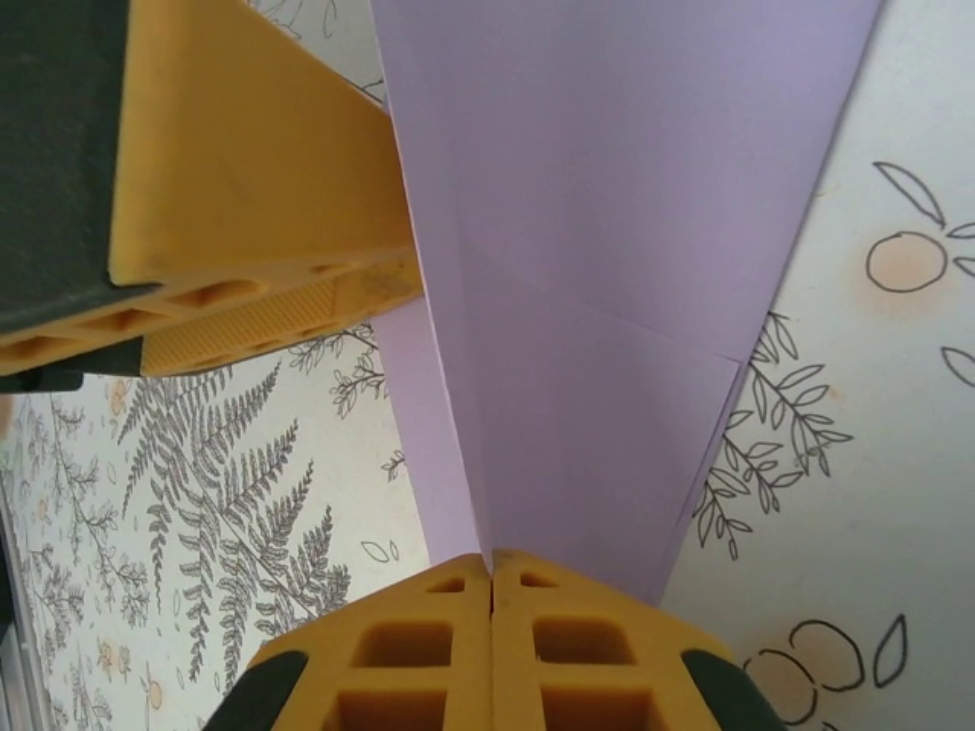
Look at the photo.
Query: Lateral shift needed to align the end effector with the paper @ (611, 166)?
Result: 2.0 cm right
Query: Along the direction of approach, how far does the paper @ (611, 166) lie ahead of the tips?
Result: approximately 3.8 cm
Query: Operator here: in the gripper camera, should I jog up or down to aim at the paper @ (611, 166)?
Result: up
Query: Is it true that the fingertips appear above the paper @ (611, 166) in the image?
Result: no
